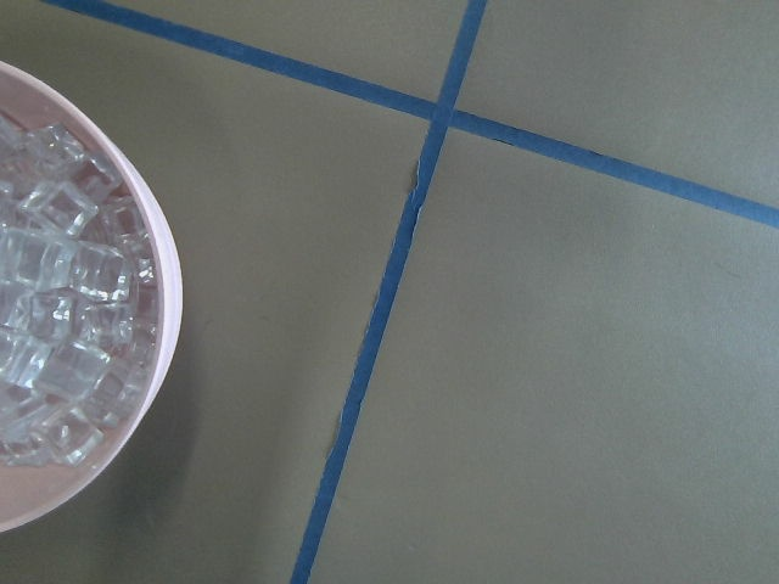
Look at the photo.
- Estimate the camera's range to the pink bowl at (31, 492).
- around 0.243 meters
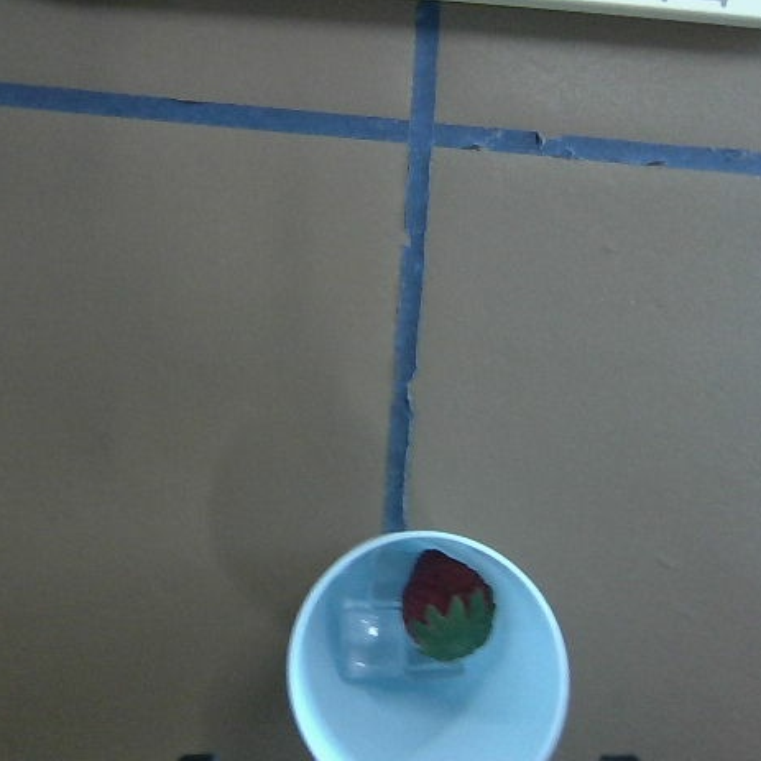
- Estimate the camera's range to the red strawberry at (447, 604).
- around 0.260 meters
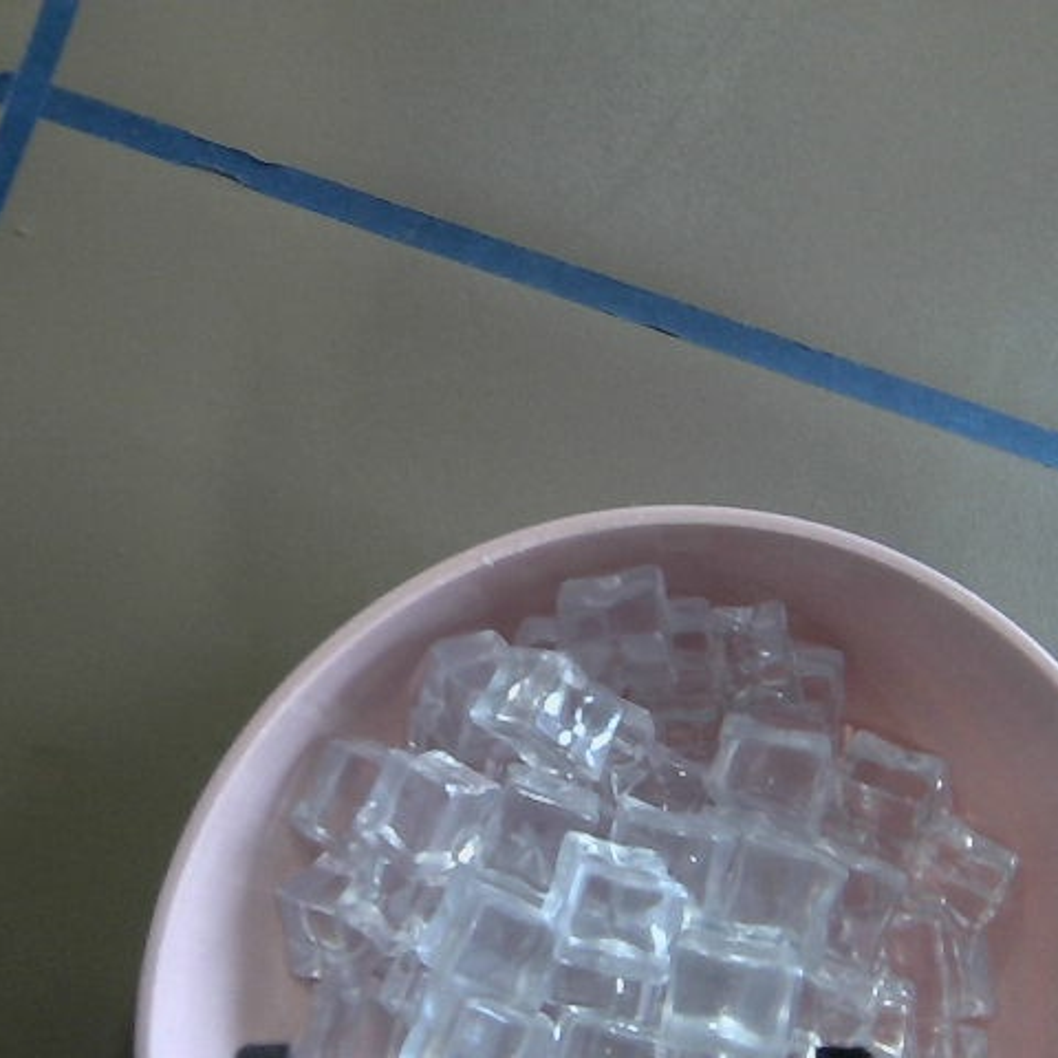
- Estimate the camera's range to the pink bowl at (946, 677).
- around 0.221 meters
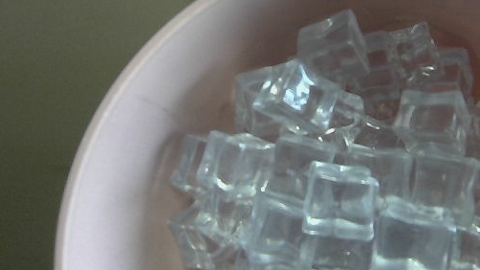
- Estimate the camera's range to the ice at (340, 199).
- around 0.159 meters
